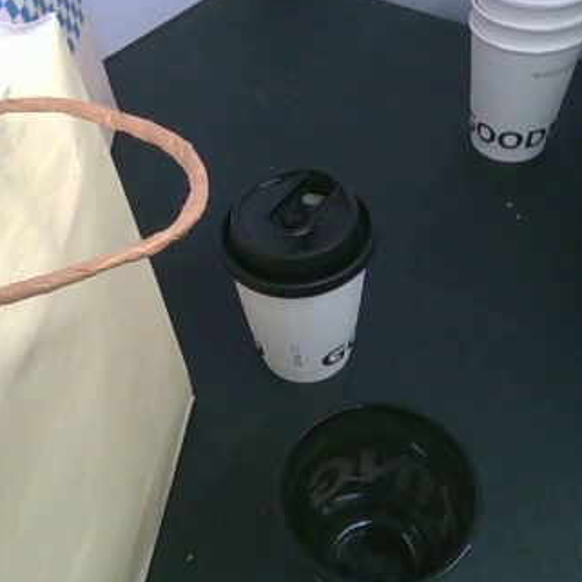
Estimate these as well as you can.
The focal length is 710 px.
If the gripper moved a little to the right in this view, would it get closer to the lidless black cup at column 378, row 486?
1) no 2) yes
2
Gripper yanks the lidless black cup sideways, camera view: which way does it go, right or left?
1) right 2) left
2
